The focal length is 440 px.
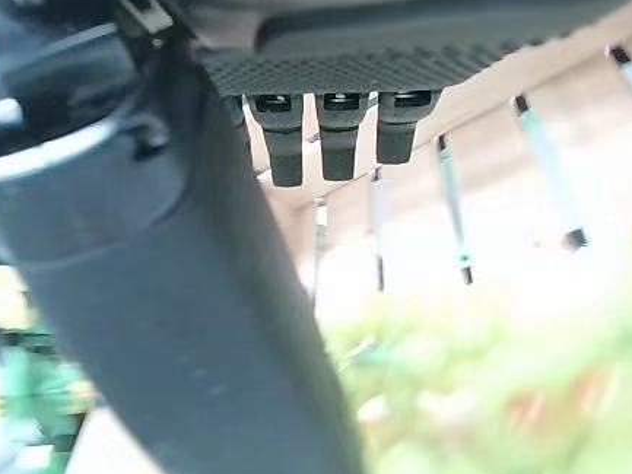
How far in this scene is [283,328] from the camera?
0.241 feet

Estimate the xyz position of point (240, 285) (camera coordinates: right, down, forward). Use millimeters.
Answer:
(-11, 7, 63)

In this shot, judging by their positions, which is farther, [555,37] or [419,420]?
[419,420]

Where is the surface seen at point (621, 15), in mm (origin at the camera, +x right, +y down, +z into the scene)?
(194, -142, 286)

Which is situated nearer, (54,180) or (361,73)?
(54,180)

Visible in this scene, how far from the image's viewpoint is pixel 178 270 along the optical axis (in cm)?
5.8

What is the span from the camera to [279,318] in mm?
72

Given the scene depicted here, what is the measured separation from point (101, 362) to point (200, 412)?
1.9 centimetres

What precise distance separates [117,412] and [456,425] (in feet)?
0.353

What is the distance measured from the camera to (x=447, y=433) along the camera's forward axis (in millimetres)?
140

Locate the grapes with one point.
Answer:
(524, 436)

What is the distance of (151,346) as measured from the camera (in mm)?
62

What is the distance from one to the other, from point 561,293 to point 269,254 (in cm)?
12.6

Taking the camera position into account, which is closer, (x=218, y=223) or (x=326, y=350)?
(x=218, y=223)

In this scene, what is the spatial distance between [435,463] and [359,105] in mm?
108

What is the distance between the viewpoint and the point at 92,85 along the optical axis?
50mm

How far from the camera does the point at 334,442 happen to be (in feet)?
0.302

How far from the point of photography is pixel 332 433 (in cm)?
9.0
